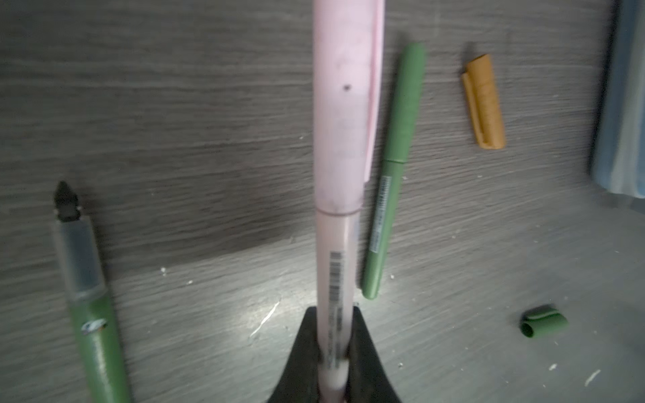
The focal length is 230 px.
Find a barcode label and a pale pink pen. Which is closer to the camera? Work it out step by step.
Barcode label: at (386, 179), depth ≈ 12.8 cm
Pale pink pen: at (350, 34), depth ≈ 4.2 cm
Depths: 4.2 < 12.8
Closer to the camera: pale pink pen
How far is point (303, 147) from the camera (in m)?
0.116
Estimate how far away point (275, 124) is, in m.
0.110
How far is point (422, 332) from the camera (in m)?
0.172
